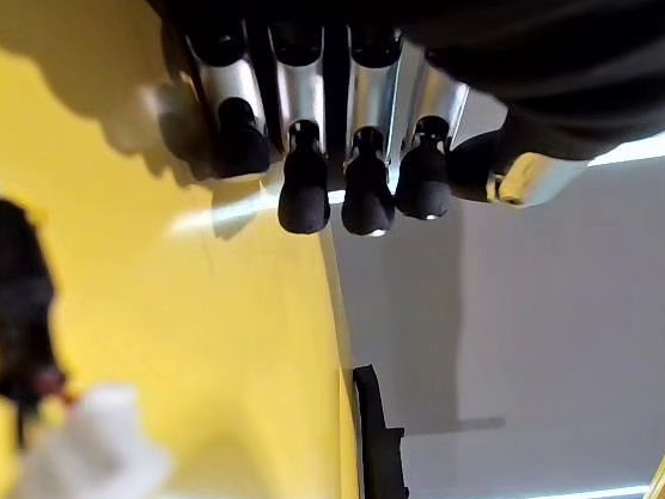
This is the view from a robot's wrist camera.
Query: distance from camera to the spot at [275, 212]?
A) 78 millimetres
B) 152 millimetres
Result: B)
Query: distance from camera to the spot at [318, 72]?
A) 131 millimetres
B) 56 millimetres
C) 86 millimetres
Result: C)
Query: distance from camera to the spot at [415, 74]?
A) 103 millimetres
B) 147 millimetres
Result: A)
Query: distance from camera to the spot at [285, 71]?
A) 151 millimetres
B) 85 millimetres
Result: B)
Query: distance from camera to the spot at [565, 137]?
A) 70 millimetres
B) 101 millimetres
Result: A)
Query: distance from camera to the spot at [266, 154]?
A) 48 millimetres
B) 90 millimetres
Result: B)
